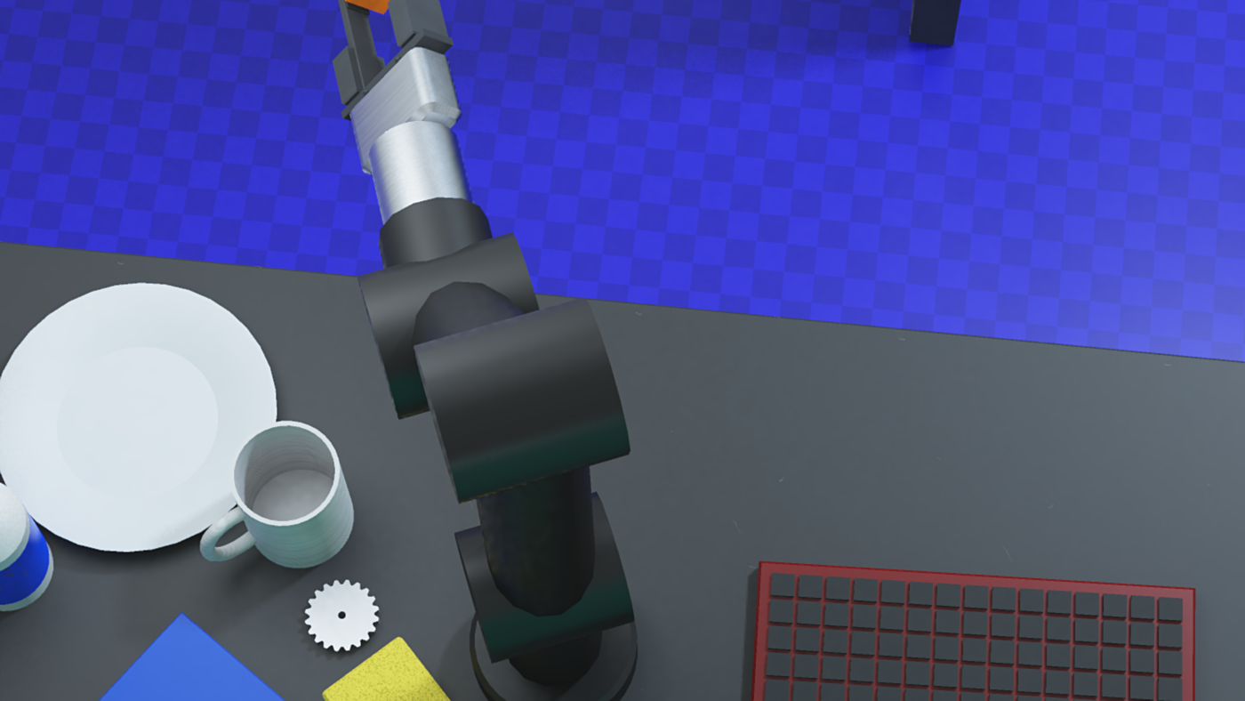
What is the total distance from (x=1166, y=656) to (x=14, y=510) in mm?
785

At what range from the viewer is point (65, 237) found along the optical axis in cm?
306.2

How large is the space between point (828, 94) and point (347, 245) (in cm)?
50.4

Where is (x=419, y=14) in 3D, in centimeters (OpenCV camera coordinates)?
(-12.5, -20.6, 190.2)

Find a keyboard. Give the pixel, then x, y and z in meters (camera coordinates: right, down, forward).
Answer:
(967, 637), at (0.236, 0.196, 2.121)

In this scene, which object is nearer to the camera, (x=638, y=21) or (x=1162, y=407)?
(x=1162, y=407)

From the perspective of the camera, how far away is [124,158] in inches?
121.76

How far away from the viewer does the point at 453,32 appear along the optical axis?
10.294 ft

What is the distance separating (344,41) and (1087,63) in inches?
29.50

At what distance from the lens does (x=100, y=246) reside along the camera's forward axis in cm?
305.8

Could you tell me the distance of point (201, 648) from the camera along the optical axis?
2120mm

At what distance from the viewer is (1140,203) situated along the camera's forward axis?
3.054 m

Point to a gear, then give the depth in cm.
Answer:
(336, 607), 214.4 cm

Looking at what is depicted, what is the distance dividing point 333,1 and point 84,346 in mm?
1004

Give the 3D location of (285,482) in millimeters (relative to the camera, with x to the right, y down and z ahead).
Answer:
(-237, 93, 2182)

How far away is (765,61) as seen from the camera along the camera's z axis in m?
3.119

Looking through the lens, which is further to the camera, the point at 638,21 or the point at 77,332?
the point at 638,21

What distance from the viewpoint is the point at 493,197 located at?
10.071 feet
